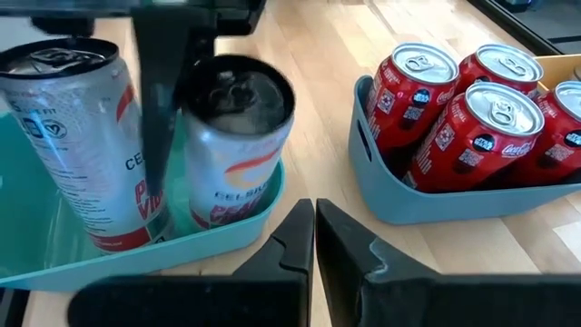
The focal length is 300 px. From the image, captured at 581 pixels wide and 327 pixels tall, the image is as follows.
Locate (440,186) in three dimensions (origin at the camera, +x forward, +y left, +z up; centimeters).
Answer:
(25.2, -13.1, -2.1)

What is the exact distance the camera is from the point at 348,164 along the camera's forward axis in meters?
0.327

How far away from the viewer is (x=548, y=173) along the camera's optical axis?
242 millimetres

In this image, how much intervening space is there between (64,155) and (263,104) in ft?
0.329

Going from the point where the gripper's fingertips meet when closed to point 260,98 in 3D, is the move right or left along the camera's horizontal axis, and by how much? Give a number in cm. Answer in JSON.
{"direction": "left", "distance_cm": 2.6}

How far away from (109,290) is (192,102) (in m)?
0.125

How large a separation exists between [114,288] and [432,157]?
0.831 ft

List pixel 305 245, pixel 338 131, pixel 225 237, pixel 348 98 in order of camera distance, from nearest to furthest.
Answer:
pixel 305 245, pixel 225 237, pixel 338 131, pixel 348 98

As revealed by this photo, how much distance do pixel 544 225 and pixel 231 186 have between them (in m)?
0.329

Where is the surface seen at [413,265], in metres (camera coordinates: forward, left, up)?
(0.060, -0.025, -0.021)

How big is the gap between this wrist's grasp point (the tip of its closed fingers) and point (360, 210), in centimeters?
19.7

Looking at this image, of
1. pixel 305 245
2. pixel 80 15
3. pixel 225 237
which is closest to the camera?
pixel 305 245

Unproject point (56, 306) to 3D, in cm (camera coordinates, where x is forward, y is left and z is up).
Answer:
(22.1, 17.7, -10.9)

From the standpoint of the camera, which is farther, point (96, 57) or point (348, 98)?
point (348, 98)

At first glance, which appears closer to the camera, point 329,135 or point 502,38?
point 329,135

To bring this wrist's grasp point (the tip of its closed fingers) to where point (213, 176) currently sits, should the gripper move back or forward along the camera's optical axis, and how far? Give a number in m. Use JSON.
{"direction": "forward", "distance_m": 0.062}

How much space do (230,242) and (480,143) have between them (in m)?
0.198

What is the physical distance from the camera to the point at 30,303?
0.724 feet

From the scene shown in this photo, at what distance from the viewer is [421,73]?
230 millimetres

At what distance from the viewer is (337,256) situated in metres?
0.077

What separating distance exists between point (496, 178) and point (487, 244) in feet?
0.276

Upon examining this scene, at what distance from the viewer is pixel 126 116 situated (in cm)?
15.1

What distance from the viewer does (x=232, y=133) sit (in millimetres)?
146

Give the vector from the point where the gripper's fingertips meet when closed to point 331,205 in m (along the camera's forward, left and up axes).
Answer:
(-0.015, -0.003, 0.005)

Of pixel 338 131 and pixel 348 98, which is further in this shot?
pixel 348 98

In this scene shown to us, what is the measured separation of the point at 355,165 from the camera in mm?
308

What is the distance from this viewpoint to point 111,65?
13.3 cm
